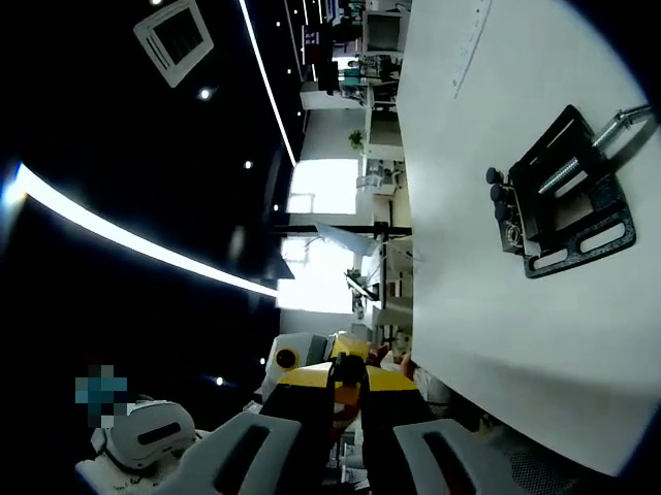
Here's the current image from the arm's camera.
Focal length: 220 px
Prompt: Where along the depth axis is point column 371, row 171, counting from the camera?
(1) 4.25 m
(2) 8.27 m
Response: (1)

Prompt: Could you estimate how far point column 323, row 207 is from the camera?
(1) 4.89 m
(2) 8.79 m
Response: (1)

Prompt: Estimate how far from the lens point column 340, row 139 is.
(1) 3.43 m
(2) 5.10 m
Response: (2)

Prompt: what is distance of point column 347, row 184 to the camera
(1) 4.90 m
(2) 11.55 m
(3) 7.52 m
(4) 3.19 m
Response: (1)

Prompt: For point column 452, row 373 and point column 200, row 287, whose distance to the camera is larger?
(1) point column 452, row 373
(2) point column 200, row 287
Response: (2)

